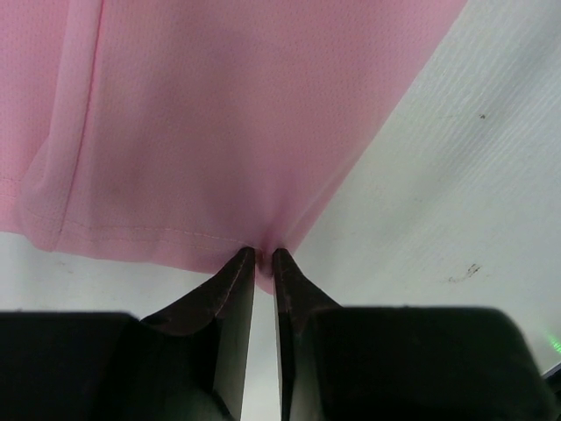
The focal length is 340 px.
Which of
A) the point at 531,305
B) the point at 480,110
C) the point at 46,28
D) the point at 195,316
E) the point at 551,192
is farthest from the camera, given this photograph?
the point at 531,305

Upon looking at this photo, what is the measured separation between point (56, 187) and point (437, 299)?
0.616ft

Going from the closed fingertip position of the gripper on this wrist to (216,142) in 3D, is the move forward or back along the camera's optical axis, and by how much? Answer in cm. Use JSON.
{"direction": "back", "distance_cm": 2.8}

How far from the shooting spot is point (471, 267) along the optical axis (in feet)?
0.571

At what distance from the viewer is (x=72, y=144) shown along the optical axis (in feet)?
0.376

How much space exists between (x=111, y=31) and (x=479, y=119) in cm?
12.7

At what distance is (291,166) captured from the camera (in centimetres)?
12.9

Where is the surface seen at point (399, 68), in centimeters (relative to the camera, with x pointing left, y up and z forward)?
(-4.0, 4.8, 11.2)

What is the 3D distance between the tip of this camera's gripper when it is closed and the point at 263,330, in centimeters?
5.8

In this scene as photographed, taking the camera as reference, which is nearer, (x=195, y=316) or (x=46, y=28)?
(x=195, y=316)

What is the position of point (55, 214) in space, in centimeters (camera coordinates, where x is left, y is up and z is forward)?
(8.3, 0.1, 12.8)

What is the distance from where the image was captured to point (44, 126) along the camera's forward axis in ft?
0.367

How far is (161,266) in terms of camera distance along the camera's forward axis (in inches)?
5.91

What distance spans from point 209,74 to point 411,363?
0.333ft

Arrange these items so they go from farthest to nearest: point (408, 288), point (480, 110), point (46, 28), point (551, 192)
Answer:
1. point (408, 288)
2. point (551, 192)
3. point (480, 110)
4. point (46, 28)

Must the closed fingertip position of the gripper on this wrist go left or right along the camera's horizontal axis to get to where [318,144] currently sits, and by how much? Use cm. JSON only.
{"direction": "right", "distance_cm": 2.1}

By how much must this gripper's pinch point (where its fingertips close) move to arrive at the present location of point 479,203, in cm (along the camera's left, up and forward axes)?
(-9.5, 2.3, 0.0)

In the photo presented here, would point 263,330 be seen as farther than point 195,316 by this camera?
Yes

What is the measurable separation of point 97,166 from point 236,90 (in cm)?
5.6

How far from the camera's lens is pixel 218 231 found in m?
0.142

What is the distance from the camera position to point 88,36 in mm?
97

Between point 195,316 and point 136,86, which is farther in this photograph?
point 136,86

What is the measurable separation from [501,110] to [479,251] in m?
0.073

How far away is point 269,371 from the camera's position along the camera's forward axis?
21.0cm

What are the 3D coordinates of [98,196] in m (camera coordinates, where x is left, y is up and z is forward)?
(0.066, 0.007, 0.127)

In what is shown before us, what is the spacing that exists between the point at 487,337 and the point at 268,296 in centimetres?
14.2

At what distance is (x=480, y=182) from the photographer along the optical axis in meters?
0.143
